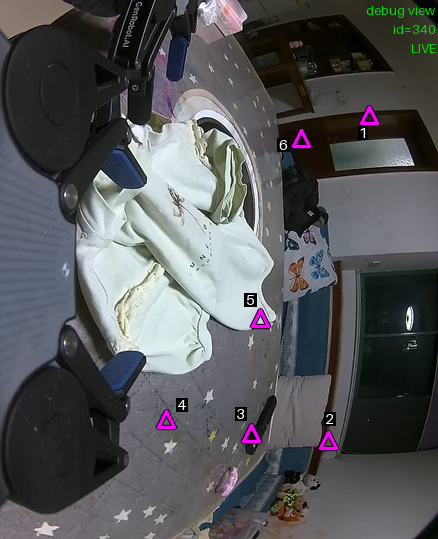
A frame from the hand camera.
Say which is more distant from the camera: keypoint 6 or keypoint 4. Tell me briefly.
Keypoint 6 is further away.

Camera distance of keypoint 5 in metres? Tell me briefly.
It's roughly 0.42m from the lens.

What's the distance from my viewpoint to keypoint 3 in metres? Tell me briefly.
I'd estimate 0.46m.

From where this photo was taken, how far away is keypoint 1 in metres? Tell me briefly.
Roughly 1.93m.

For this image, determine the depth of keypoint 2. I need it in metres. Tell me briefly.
About 1.97m from the camera.

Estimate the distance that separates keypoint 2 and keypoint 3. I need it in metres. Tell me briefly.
Roughly 2.44m.

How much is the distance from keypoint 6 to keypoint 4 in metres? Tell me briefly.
Roughly 3.17m.

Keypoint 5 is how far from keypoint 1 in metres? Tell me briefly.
2.91m

